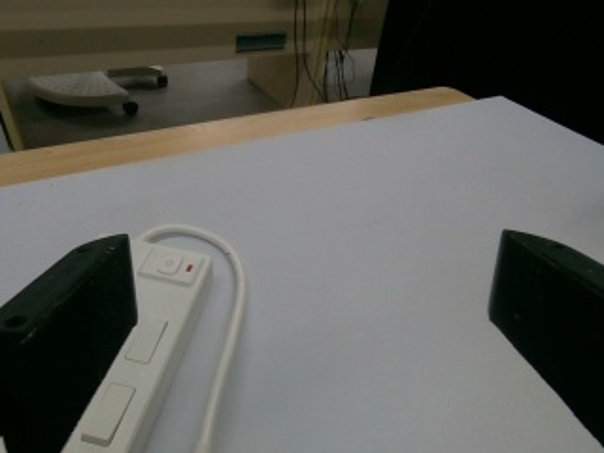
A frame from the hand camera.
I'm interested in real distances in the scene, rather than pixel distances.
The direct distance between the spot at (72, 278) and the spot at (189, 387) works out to nineteen centimetres.
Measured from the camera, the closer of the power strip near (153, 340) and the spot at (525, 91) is the power strip near (153, 340).
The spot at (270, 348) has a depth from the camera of twenty-seven centimetres.
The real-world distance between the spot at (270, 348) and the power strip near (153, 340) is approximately eight centimetres.
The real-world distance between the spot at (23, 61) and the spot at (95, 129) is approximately forty-three centimetres.
